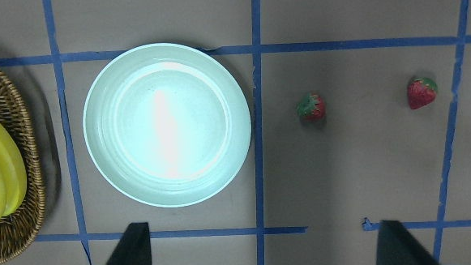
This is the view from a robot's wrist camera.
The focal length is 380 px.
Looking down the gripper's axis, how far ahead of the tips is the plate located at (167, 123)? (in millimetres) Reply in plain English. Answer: The along-axis distance from the fingertips to the plate located at (167, 123) works out to 307 mm.
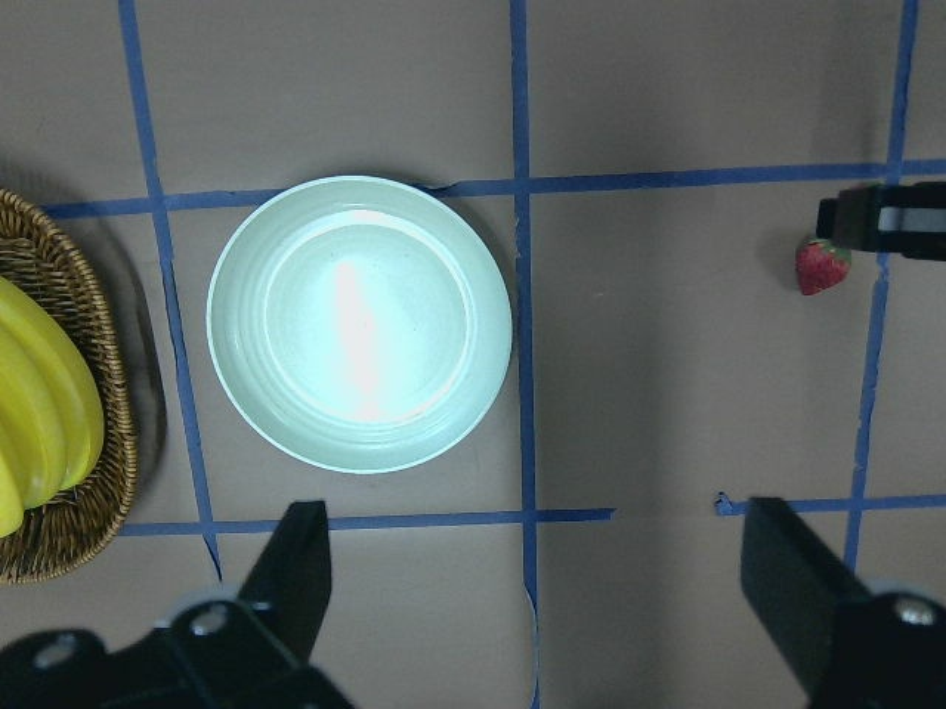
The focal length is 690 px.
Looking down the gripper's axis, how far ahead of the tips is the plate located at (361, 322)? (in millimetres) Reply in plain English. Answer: The along-axis distance from the fingertips to the plate located at (361, 322) works out to 308 mm.
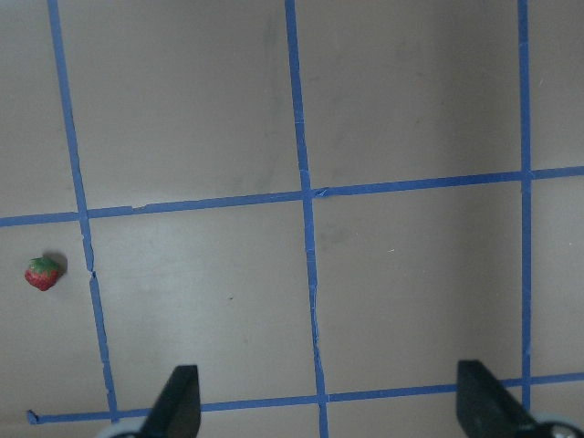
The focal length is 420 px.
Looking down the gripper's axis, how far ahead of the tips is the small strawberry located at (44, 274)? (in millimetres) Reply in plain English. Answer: The along-axis distance from the fingertips to the small strawberry located at (44, 274) works out to 278 mm.
